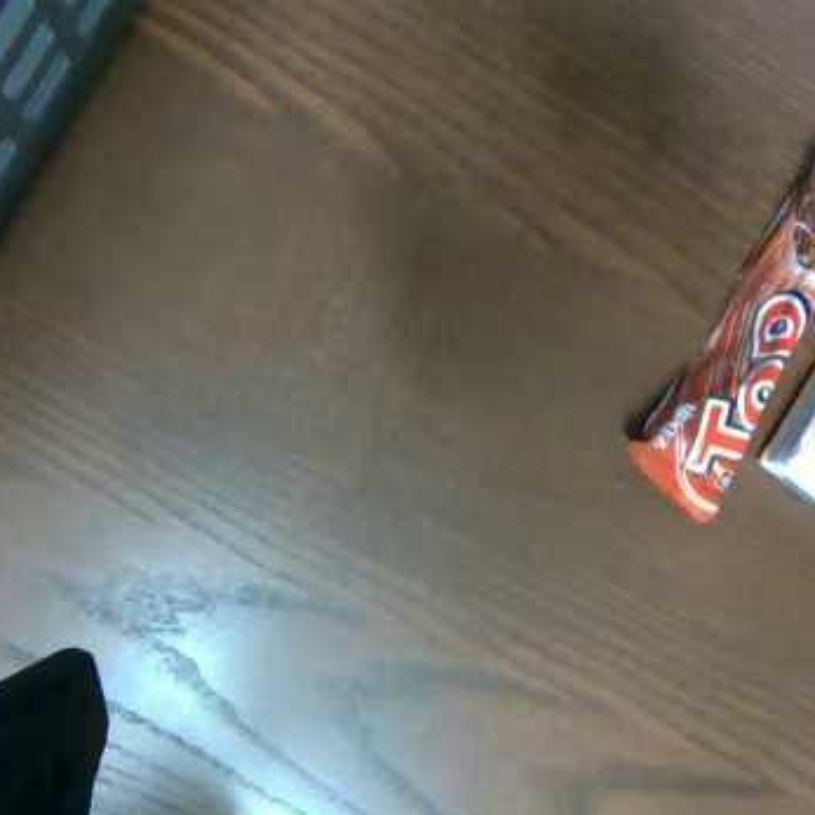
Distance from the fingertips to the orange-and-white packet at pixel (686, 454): 256 mm.
